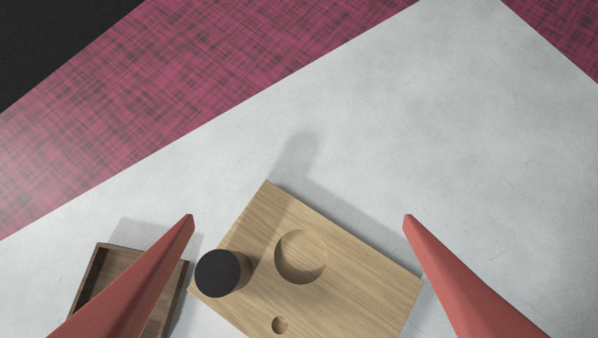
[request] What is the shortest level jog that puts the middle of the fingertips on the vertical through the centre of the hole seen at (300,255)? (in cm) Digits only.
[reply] 1.4
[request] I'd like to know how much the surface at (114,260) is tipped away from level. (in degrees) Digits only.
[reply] 0
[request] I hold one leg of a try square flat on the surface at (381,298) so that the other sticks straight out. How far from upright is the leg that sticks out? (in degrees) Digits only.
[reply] 0
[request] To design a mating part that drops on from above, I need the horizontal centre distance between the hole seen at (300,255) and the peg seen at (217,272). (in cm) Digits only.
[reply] 5.5
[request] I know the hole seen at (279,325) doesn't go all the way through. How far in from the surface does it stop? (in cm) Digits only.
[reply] 0.4
